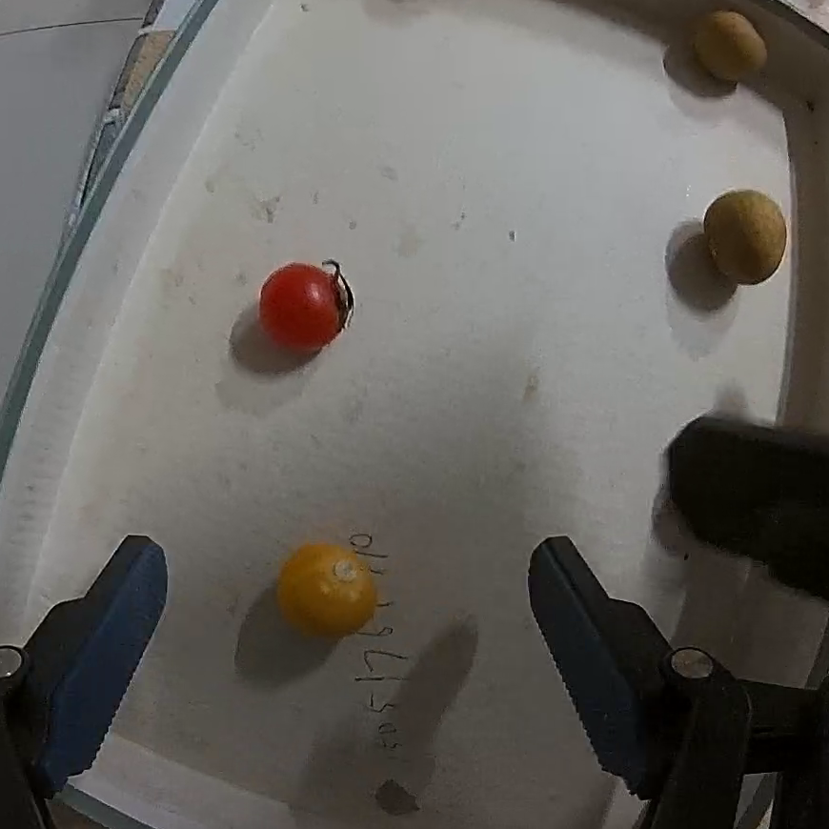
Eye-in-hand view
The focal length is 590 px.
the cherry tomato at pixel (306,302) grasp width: 0.022 m
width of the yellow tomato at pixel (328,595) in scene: 0.022 m
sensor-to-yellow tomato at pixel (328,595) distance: 0.122 m
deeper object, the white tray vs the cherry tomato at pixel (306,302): the white tray
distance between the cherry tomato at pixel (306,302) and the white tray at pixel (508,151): 0.077 m
